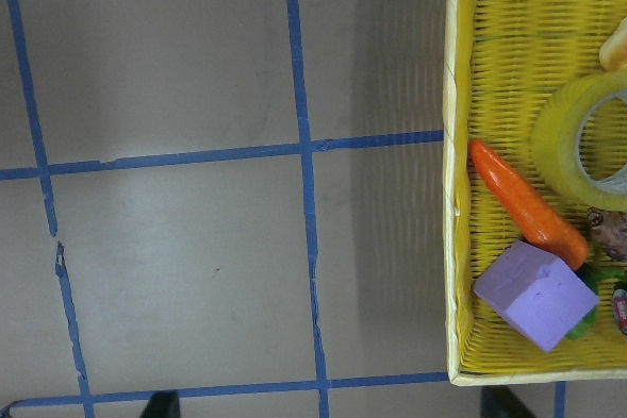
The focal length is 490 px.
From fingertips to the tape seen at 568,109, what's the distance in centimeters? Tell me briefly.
Measured at the fingertips, my distance to the tape seen at 568,109 is 34.8 cm.

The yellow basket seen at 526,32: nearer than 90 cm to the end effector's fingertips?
yes

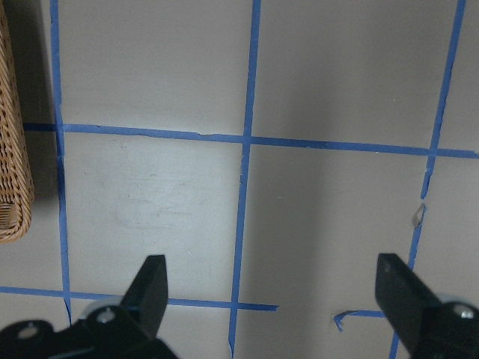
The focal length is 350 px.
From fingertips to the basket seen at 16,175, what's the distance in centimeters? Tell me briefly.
Measured at the fingertips, my distance to the basket seen at 16,175 is 37.2 cm.

